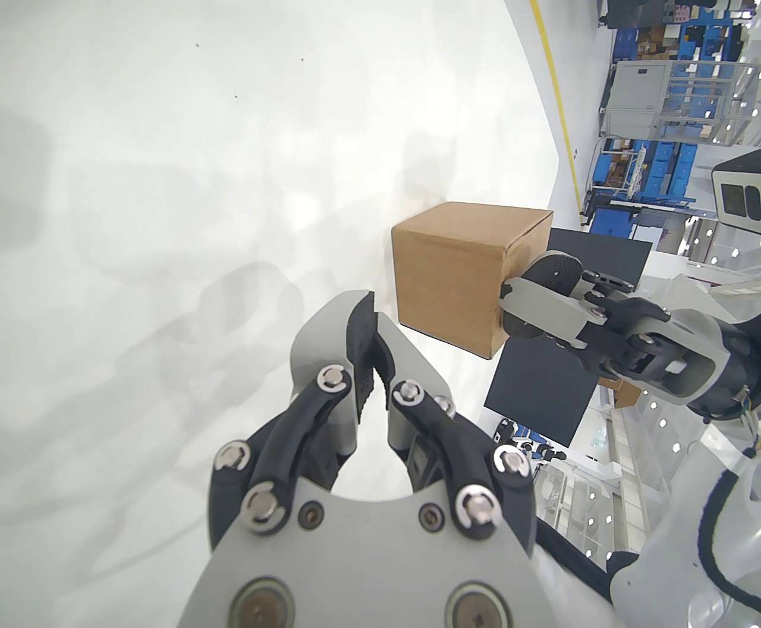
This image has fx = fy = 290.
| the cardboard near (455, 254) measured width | 7.9 centimeters |
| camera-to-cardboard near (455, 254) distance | 17.2 centimeters |
